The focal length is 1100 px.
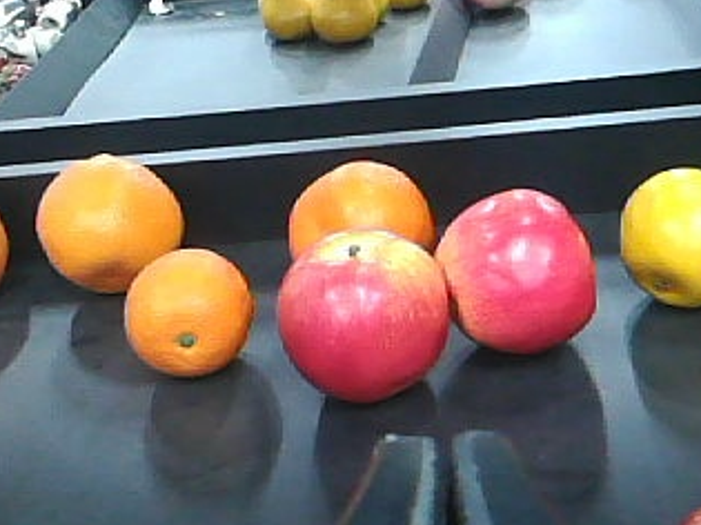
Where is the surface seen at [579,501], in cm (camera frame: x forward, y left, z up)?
(51.6, -10.8, -11.3)

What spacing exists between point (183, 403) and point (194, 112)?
1.073 ft

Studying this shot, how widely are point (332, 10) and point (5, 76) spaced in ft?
1.19

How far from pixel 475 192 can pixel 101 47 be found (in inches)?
27.74

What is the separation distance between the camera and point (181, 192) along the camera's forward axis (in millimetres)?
815

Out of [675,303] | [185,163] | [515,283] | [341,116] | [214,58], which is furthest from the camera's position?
[214,58]

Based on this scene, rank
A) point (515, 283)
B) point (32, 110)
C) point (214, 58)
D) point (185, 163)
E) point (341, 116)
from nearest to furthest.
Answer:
point (515, 283), point (185, 163), point (341, 116), point (32, 110), point (214, 58)

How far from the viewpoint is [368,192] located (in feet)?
2.25

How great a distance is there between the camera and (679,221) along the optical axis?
621mm

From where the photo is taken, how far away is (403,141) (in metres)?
0.79

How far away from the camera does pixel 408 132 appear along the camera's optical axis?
2.903 feet

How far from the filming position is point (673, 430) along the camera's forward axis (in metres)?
0.55

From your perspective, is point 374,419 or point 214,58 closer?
point 374,419

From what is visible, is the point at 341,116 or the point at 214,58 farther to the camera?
the point at 214,58

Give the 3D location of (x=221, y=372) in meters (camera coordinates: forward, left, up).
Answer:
(0.669, 0.076, -0.066)

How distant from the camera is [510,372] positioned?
62.0 centimetres

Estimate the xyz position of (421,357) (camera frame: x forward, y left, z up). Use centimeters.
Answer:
(59.2, -3.8, -5.1)

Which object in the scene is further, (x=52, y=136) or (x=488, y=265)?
(x=52, y=136)

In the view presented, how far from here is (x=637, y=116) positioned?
2.537 ft

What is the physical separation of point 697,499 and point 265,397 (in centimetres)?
24.9

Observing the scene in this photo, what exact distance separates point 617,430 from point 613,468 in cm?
3.1

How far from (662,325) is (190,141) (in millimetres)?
430

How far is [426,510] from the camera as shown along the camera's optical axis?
9.9 cm
